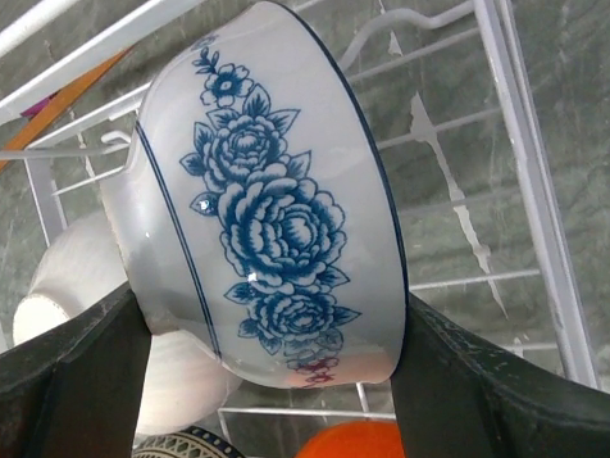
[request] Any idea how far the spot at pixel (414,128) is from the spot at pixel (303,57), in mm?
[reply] 124 mm.
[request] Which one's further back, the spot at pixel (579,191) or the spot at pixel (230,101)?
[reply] The spot at pixel (579,191).
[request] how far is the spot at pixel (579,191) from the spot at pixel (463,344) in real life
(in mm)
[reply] 127 mm.
